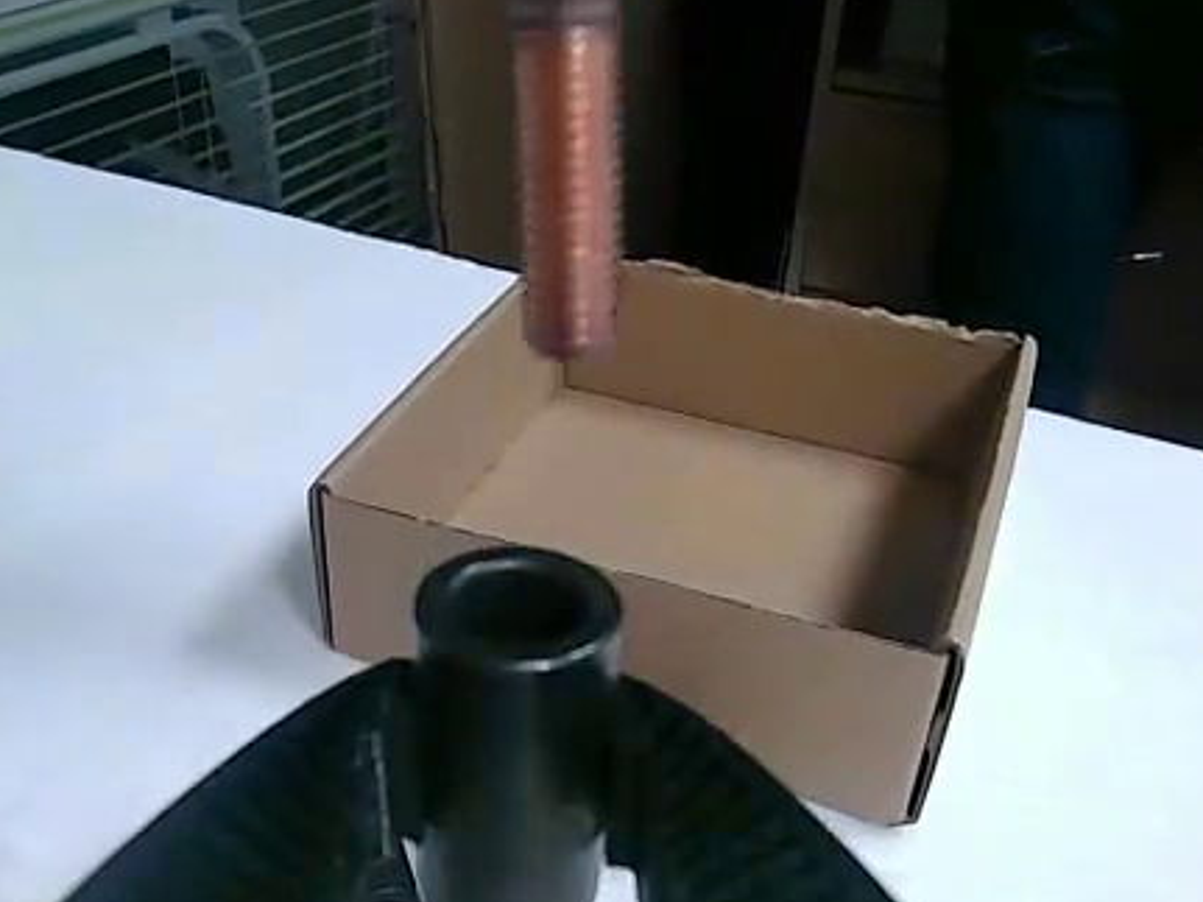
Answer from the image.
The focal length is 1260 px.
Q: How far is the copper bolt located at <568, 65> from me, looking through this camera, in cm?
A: 11.1 centimetres from the camera.
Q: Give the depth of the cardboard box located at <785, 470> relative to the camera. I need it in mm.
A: Roughly 406 millimetres from the viewpoint.
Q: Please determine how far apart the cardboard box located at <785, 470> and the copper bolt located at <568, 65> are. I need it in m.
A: Around 0.305 metres.
